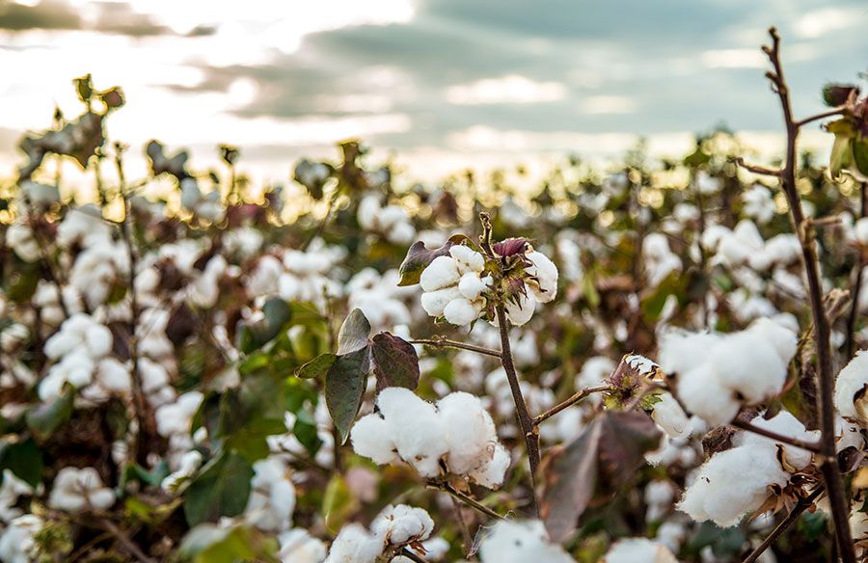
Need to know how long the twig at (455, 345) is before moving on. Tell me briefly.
Best guess, 0.057 meters.
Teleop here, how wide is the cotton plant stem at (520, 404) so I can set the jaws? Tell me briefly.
I'd put it at 0.006 meters.
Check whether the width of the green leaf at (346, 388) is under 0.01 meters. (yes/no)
no
